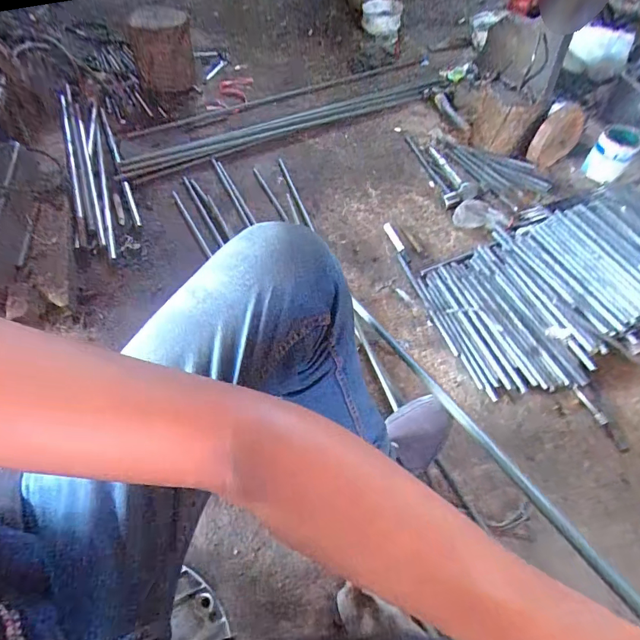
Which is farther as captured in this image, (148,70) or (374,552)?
(148,70)

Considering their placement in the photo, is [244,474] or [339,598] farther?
[339,598]

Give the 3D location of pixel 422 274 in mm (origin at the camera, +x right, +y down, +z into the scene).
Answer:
(254, -113, 1043)

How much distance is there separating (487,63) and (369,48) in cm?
49.0

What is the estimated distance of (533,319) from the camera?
3.121 ft

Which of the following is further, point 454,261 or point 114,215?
point 114,215

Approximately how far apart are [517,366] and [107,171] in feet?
4.149

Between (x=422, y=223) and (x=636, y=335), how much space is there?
0.557 meters

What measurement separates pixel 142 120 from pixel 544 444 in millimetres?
1630

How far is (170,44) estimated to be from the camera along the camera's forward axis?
166.5cm

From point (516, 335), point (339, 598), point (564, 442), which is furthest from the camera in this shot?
point (516, 335)

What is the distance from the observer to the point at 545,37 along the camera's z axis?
3.414ft

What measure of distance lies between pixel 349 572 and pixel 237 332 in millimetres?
218

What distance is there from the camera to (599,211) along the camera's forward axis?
1.027 metres

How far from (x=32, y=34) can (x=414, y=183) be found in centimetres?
125.7

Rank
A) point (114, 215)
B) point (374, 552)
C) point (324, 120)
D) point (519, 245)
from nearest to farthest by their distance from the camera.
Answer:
point (374, 552)
point (519, 245)
point (114, 215)
point (324, 120)

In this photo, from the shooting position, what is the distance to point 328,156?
1.268 m

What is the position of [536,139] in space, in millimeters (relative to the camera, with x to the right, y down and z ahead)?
(623, -520, 1212)

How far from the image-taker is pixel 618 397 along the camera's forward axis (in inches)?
33.87

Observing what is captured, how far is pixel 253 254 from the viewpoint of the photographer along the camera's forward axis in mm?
395

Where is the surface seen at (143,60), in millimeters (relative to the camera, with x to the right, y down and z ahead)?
(-744, -1092, 1773)

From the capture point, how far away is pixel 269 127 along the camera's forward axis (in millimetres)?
1341

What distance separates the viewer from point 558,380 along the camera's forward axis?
0.867m
